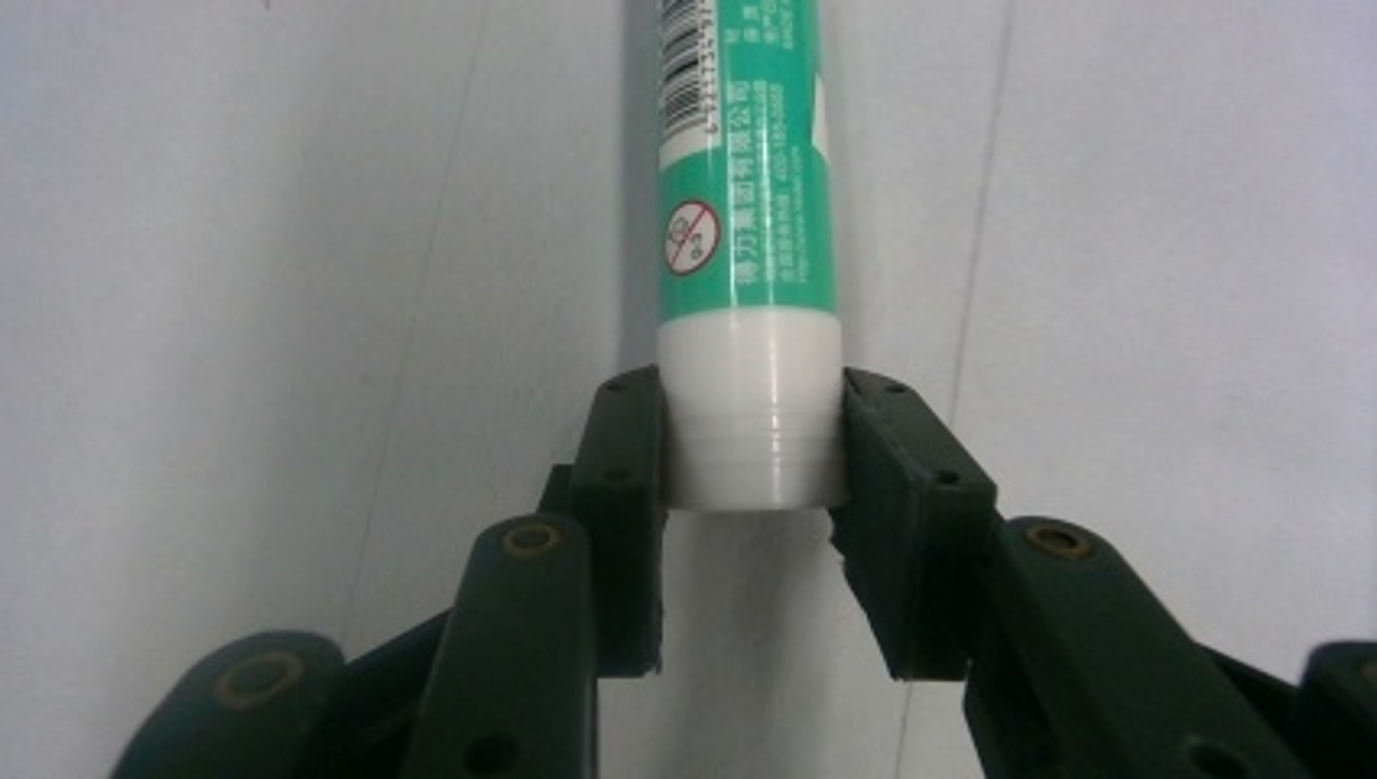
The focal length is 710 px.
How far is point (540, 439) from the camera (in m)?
0.115
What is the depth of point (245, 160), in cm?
11.4
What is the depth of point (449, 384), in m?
0.115
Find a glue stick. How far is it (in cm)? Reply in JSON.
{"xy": [748, 290], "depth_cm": 8.7}
